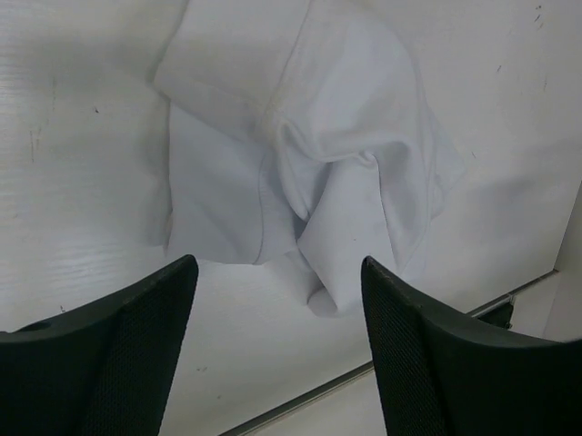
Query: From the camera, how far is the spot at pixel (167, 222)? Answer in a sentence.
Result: The estimated depth of the spot at pixel (167, 222) from the camera is 239 millimeters.
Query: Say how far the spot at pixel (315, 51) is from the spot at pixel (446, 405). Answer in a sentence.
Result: The spot at pixel (315, 51) and the spot at pixel (446, 405) are 186 millimeters apart.
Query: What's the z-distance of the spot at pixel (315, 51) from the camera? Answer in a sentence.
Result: The depth of the spot at pixel (315, 51) is 200 millimeters.
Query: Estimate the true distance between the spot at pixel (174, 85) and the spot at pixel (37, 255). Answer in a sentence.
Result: A string stretched from the spot at pixel (174, 85) to the spot at pixel (37, 255) would measure 125 millimeters.
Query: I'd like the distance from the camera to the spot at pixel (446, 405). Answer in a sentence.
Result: Looking through the camera, the spot at pixel (446, 405) is about 68 millimeters away.
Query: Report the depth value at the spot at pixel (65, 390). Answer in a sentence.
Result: The depth of the spot at pixel (65, 390) is 65 millimeters.
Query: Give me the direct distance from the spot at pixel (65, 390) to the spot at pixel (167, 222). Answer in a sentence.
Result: Measured point to point, the spot at pixel (65, 390) and the spot at pixel (167, 222) are 180 millimeters apart.
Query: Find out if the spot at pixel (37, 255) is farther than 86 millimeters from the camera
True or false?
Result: True.
